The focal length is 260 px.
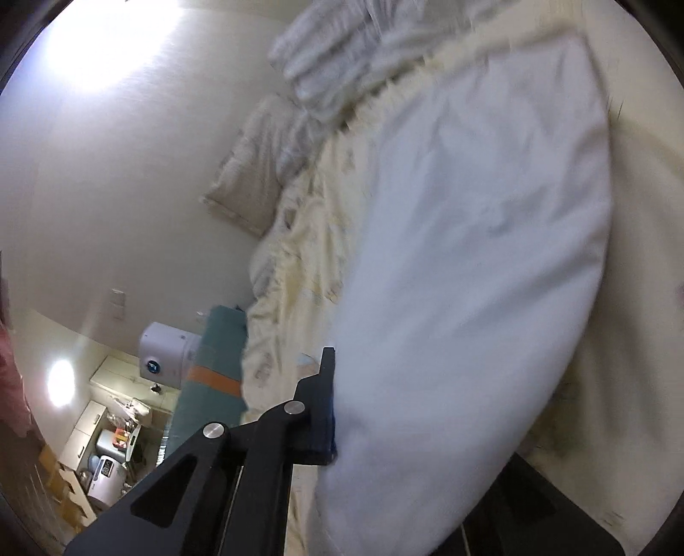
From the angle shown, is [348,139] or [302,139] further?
[302,139]

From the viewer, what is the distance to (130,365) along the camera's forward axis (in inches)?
83.13

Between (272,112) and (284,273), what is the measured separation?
2.711 feet

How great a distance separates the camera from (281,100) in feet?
3.18

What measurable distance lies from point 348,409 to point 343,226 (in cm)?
36.7

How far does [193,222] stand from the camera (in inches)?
41.58

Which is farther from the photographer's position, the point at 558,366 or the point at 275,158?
the point at 275,158

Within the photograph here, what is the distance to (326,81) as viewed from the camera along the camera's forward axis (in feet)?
1.74

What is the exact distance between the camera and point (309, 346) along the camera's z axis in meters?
0.39

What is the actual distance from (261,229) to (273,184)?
0.22 metres

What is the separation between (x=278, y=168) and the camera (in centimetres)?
101.9

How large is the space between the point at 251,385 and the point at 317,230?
356 mm

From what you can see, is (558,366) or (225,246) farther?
(225,246)

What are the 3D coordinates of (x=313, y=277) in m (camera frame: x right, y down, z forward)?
(-0.054, -0.012, 0.488)

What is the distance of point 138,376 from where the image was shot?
2061mm

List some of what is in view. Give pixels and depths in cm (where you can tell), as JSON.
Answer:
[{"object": "pillow", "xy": [252, 180], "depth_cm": 104.1}, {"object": "white appliance", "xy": [165, 357], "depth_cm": 85.7}, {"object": "garment", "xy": [470, 265]}]

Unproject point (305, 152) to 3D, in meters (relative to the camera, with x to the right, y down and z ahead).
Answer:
(-0.136, -0.486, 0.884)

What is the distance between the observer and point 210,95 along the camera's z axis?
3.061ft
